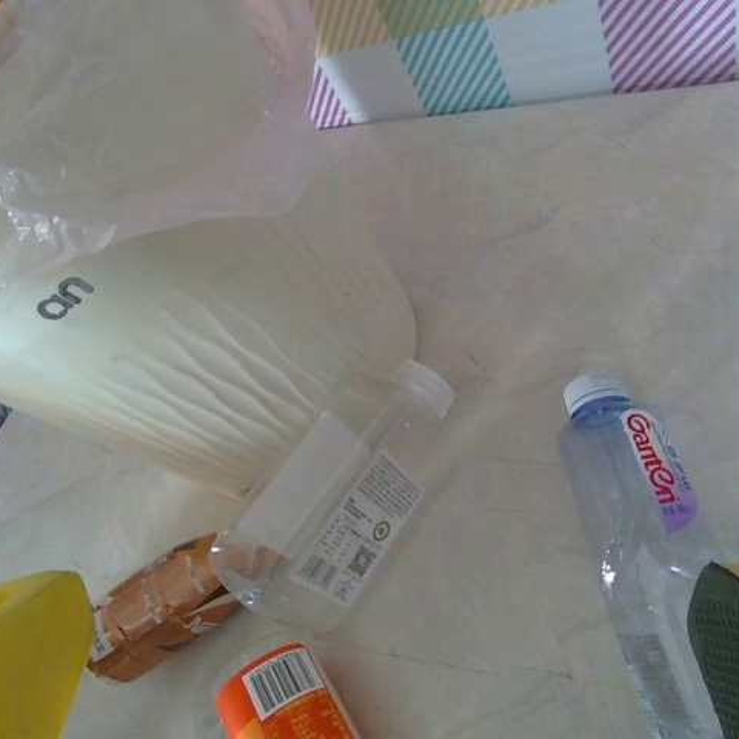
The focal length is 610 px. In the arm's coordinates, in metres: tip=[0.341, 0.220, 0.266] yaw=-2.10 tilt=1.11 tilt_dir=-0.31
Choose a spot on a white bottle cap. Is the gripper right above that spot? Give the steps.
White bottle cap: pixel (595, 385)
Going straight down, the gripper lands at: (614, 723)
Gap right in the image ≈ 0.029 m, after correcting for the viewing angle (in raw pixels, the point is left of the landing spot)
Gap up in the image ≈ 0.154 m
Image right, in the arm's axes = (cos(yaw), sin(yaw)) = (cos(-2.10), sin(-2.10)) = (-0.505, -0.863)
Image up, in the arm's axes = (-sin(yaw), cos(yaw)) = (0.863, -0.505)
Move = gap right * image right + gap up * image up = 0.029 * (-0.505, -0.863) + 0.154 * (0.863, -0.505) = (0.118, -0.103) m
New position = tip + move = (0.341, 0.220) + (0.118, -0.103) = (0.459, 0.117) m
Length of the move = sqrt(0.118^2 + (-0.103)^2) = 0.157 m
Lined up (within 0.02 m)? 0.157 >= 0.02, so no
